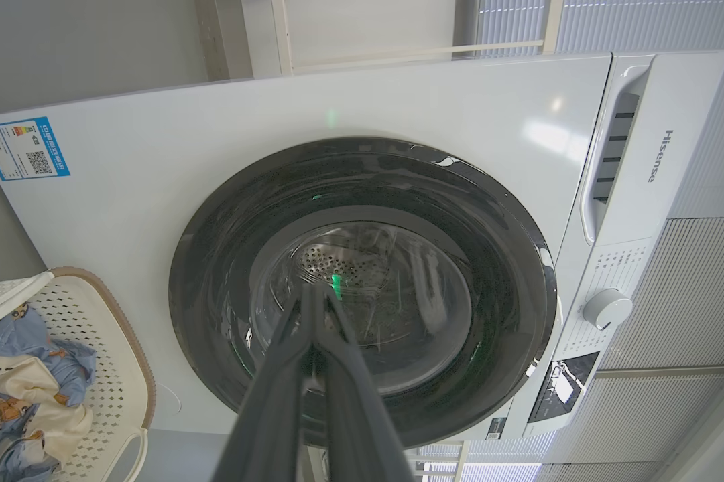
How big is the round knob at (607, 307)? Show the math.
Actual size ≈ 5.0 cm
Edge pixels: (594, 326), (620, 292)
Apparent size = √((620 - 594)² + (326 - 292)²) = 43 px
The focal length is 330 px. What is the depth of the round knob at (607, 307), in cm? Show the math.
Distance = focal length · actual size / apparent size = 330 · 5.0 / 43 = 38.4 cm
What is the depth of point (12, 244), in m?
0.404
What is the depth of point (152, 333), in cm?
46.9
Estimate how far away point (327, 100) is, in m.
0.294
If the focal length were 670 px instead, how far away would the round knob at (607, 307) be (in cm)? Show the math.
Distance = focal length · actual size / apparent size = 670 · 5.0 / 43 = 77.9 cm
